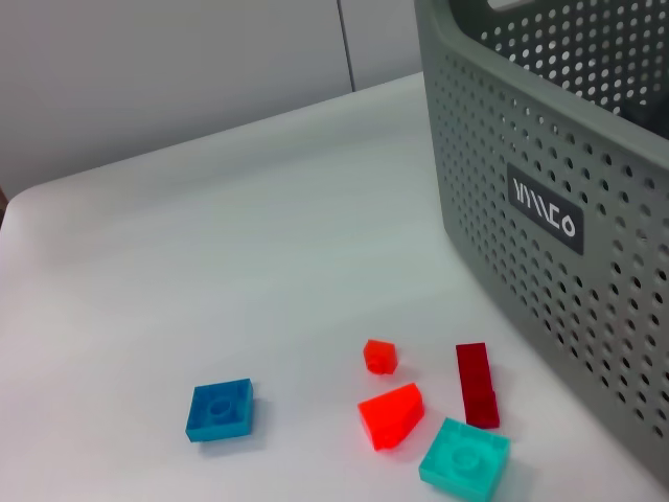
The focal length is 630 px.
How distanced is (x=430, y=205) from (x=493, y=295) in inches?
5.02

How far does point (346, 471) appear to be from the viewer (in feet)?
1.00

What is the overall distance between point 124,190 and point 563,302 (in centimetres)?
43.8

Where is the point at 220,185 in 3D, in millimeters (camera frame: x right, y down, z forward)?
(-108, -62, 566)

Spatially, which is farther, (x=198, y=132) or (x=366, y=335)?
(x=198, y=132)

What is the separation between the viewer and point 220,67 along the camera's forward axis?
0.65 metres

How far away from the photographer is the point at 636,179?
205mm

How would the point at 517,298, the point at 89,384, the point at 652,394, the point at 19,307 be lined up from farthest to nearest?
the point at 19,307, the point at 89,384, the point at 517,298, the point at 652,394

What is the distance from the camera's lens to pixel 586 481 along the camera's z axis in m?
0.28

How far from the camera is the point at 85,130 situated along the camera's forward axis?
0.66m

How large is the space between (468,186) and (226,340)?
17.6 cm

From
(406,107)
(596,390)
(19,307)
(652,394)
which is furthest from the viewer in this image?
(406,107)

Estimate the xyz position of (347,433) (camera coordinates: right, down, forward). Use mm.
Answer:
(3, 91, 323)

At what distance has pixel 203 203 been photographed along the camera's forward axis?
0.55m

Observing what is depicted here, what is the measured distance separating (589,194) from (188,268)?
31.3cm

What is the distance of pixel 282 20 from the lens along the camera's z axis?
64.4 centimetres

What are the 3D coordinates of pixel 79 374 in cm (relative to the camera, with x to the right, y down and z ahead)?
(-16.2, 7.5, 39.7)

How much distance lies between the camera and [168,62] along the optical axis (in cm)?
63.8

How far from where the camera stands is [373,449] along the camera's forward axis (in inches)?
12.26

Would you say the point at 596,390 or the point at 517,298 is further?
the point at 517,298

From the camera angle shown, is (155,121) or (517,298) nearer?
(517,298)

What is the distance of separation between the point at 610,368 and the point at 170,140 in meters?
0.54

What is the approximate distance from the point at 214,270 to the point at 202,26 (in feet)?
0.96
